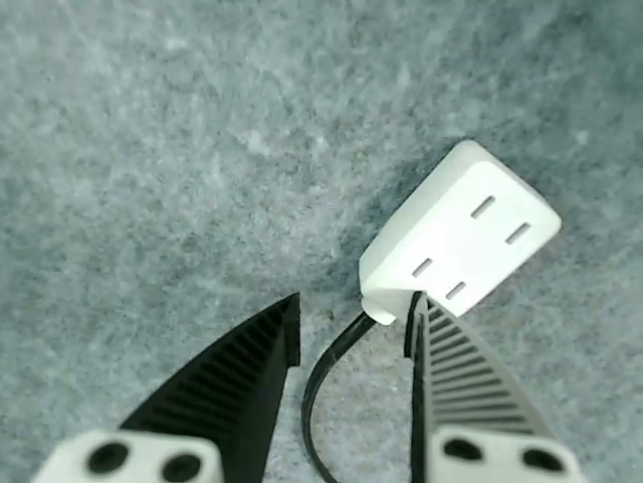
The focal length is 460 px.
What's the range from the camera to the white four-slot socket at (458, 235), in meters? Just the number.
0.126

Which is nearest the camera out of the spot at pixel (67, 64) and the spot at pixel (587, 226)?
spot at pixel (67, 64)

The spot at pixel (242, 309) closer than 0.09 metres to the lens? Return a boolean.
false

If I'm looking through this camera, how far away is the spot at pixel (272, 108), in meters? Just the number.
0.129

the camera and the spot at pixel (16, 167) less than 0.08 metres apart? Return a boolean.
false

what depth is the spot at pixel (281, 191) at
(in meters) Just the number.
0.142

